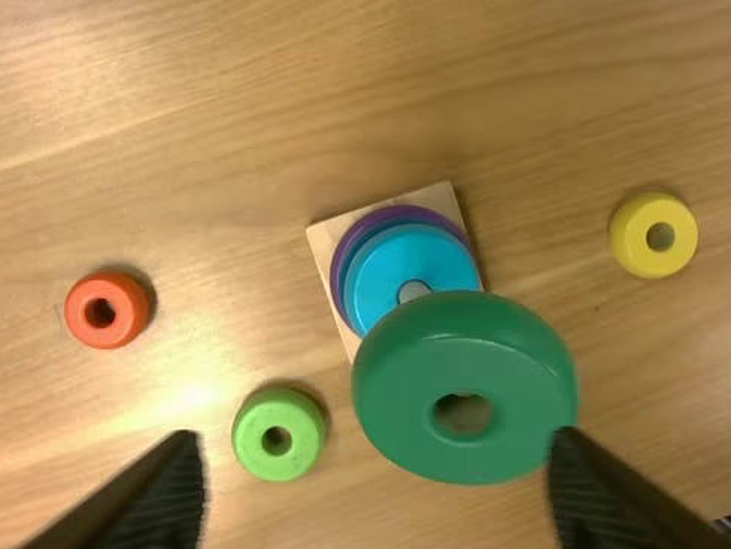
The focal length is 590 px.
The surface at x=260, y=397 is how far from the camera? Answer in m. 0.337
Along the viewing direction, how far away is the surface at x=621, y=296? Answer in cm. 35.3
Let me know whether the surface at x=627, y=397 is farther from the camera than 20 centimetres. Yes.
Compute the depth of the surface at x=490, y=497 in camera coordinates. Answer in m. 0.368
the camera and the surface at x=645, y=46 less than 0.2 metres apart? No.
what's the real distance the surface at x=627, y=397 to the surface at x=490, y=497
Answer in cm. 10.6
